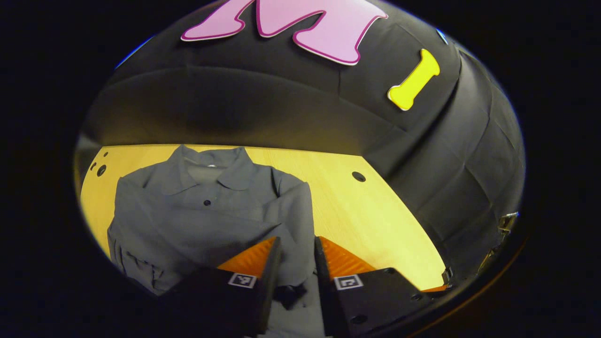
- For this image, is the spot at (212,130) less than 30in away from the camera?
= Yes.
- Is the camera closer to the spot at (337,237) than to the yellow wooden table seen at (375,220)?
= Yes.
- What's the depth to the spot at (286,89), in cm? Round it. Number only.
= 26
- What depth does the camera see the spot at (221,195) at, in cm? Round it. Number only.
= 26
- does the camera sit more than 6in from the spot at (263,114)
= Yes.
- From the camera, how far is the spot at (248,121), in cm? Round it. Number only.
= 31
